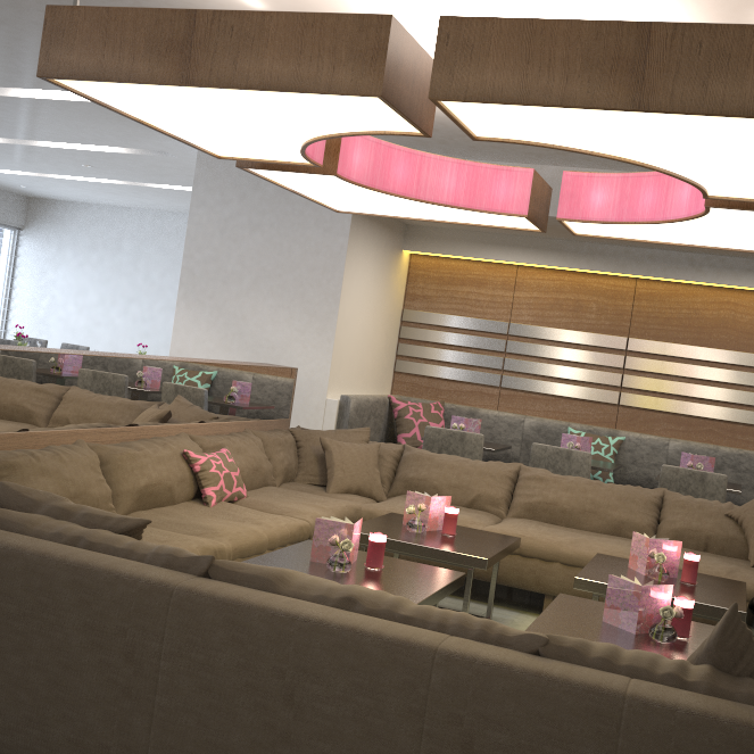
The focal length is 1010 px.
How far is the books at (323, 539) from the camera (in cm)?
368.2
